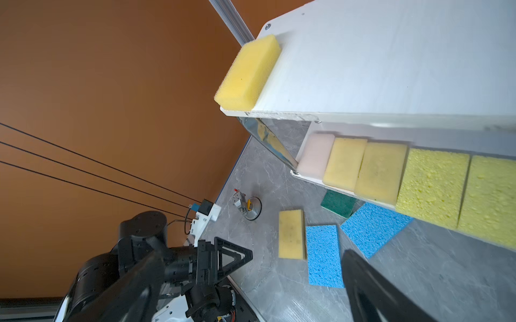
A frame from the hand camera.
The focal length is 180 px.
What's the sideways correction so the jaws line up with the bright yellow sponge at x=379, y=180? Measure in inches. I'd say 10.1 in right.
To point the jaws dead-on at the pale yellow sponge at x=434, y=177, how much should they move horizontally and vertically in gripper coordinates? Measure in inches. It's 12.6 in right and 3.3 in down.
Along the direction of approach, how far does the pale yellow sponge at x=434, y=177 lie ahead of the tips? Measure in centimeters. Roughly 20.0 cm.
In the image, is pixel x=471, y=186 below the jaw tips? No.
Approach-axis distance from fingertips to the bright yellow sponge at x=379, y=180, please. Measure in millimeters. Looks like 236 mm.
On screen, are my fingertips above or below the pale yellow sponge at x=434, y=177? In the shot, the fingertips are below the pale yellow sponge at x=434, y=177.
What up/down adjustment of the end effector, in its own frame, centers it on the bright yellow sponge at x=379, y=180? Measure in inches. You'd move 4.5 in down.
